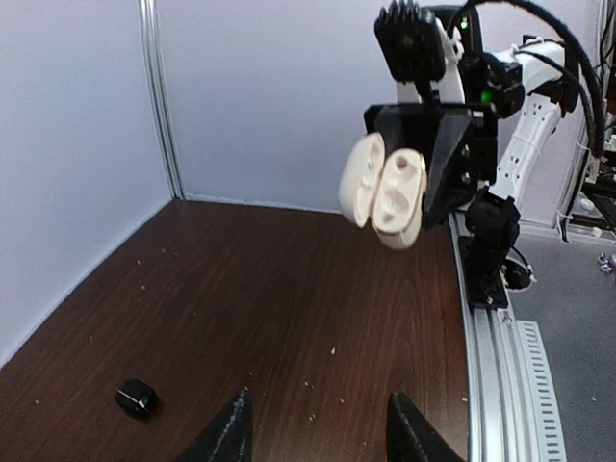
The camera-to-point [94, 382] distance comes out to 35.4 centimetres.
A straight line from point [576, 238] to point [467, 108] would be 65.7 centimetres long.
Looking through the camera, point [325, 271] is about 55.5 centimetres away.
